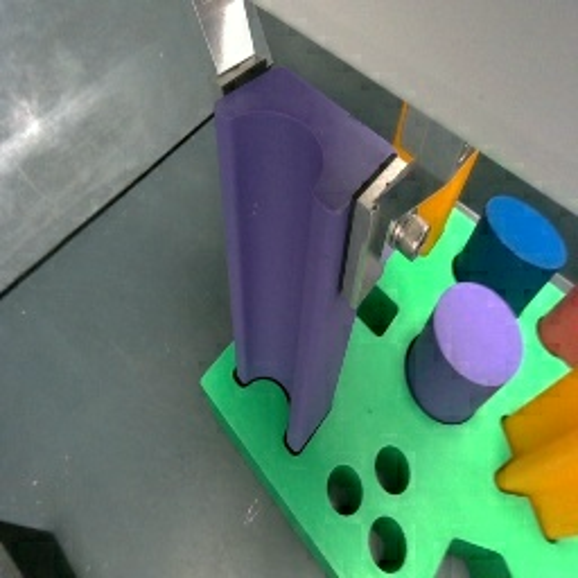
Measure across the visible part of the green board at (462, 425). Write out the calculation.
Physical size ≈ 20.5 cm
Edges: (294, 526), (563, 365)
Size in the image = √((563 - 294)² + (526 - 365)²) = 313 px
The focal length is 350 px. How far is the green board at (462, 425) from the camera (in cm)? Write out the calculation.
Depth = focal length × physical size / size in the image = 350 × 20.5 / 313 = 22.9 cm
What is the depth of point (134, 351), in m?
0.303
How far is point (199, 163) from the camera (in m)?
0.395
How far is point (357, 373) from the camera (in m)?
0.243
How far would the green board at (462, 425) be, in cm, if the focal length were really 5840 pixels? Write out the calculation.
Depth = focal length × physical size / size in the image = 5840 × 20.5 / 313 = 382.5 cm
